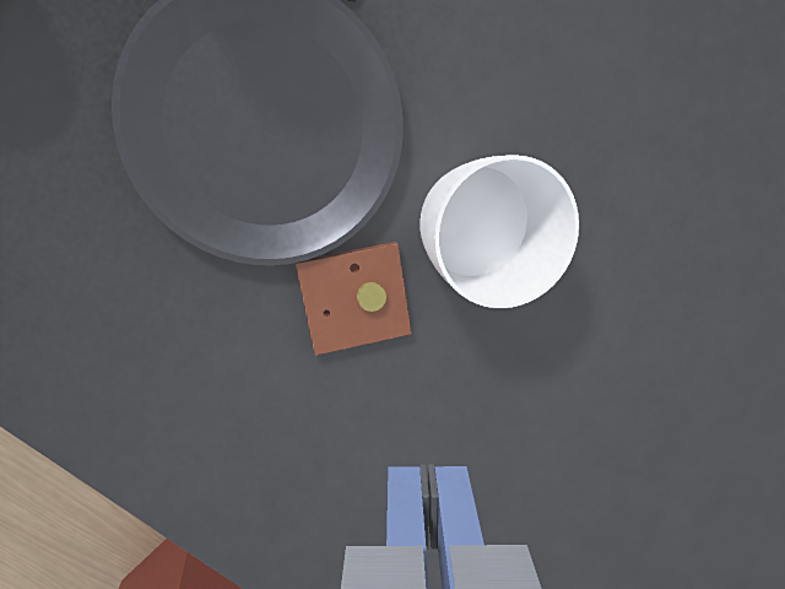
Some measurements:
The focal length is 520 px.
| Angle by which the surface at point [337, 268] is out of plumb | 90° |
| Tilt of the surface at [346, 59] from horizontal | 24° |
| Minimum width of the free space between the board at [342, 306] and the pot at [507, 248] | 1.9 cm |
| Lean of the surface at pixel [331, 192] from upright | 89° |
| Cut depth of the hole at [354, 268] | 0.6 cm |
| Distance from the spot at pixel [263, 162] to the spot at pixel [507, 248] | 19.5 cm |
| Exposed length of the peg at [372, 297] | 0.6 cm |
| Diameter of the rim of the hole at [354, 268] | 0.7 cm |
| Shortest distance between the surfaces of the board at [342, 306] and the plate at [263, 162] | 0.6 cm |
